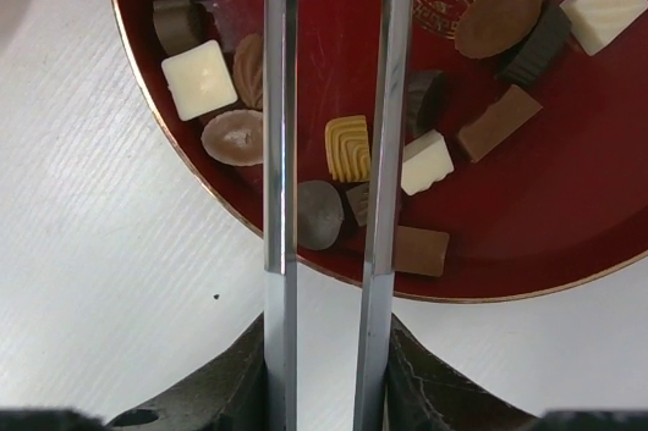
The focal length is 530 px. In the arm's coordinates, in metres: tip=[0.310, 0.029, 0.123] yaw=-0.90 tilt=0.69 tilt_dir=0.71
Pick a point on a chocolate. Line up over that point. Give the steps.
Chocolate: pixel (347, 148)
Where the gripper would land: (335, 253)
Error right in the image ≈ 0.005 m
Error up in the image ≈ 0.047 m
Image right, in the arm's axes = (cos(yaw), sin(yaw)) = (cos(-0.90), sin(-0.90)) = (0.622, -0.783)
Image up, in the arm's axes = (-sin(yaw), cos(yaw)) = (0.783, 0.622)
Move = error right * image right + error up * image up = 0.005 * (0.622, -0.783) + 0.047 * (0.783, 0.622) = (0.040, 0.025) m
New position = tip + move = (0.310, 0.029) + (0.040, 0.025) = (0.350, 0.054) m
Distance to move = sqrt(0.040^2 + 0.025^2) = 0.047 m
Already lined up (within 0.02 m)? 0.047 >= 0.02, so no
